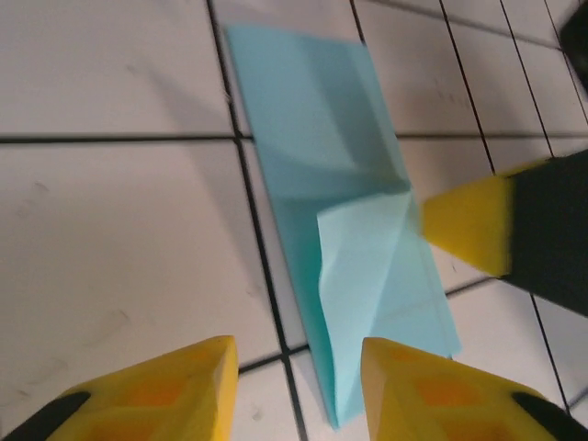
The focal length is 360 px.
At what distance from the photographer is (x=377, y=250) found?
0.642 ft

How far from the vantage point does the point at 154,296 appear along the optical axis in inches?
5.39

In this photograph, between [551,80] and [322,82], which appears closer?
[322,82]

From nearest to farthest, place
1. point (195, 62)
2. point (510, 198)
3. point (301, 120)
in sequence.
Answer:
point (510, 198) < point (195, 62) < point (301, 120)

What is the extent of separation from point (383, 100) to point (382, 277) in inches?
4.36

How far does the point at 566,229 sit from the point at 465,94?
0.632 feet

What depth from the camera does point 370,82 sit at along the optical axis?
0.224 m

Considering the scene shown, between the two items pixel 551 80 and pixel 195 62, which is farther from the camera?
pixel 551 80

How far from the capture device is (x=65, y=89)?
138mm

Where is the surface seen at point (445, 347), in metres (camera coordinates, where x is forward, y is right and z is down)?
(0.204, 0.086, 0.071)

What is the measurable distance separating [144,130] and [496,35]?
32.5cm

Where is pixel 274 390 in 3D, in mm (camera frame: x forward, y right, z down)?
(151, -8, 70)

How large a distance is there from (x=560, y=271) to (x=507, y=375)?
14.4 centimetres

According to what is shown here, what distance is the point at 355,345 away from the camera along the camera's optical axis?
0.574 feet

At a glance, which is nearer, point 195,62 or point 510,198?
point 510,198

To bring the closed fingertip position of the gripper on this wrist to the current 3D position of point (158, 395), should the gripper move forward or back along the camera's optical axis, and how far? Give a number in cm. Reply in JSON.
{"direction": "back", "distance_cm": 2.0}

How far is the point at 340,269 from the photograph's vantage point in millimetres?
181

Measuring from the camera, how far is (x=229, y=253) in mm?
155

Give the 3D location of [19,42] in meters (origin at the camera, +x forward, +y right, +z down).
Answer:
(0.134, -0.101, -0.067)

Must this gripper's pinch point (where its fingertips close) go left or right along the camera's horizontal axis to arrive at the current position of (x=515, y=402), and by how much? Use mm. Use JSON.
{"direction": "right", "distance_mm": 37}

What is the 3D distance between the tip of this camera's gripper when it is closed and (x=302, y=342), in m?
0.071

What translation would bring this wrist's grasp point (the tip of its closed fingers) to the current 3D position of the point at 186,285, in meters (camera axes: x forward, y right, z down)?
(0.050, -0.043, -0.009)

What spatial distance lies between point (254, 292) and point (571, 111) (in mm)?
392

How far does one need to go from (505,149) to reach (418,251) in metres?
0.141

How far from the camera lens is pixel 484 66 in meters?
0.298

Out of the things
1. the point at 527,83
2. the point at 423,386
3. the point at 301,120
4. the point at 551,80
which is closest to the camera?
the point at 423,386

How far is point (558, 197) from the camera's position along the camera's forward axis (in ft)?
0.381
